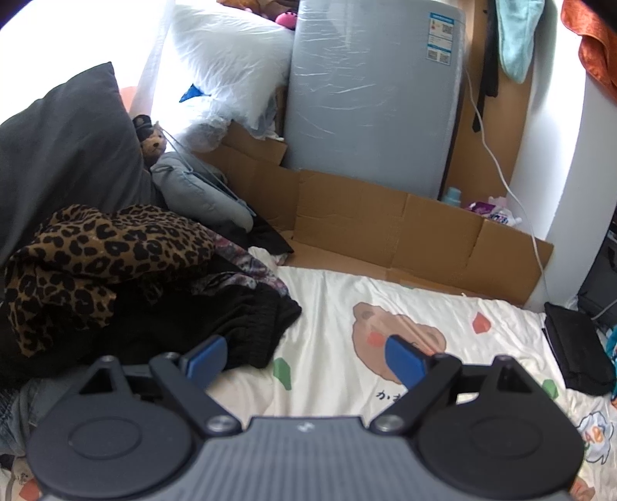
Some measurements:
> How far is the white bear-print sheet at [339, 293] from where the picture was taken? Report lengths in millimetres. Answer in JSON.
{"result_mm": 614}
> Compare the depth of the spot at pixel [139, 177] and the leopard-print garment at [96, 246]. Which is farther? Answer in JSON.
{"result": "spot at pixel [139, 177]"}
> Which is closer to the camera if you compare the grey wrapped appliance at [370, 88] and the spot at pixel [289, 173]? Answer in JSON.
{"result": "grey wrapped appliance at [370, 88]"}
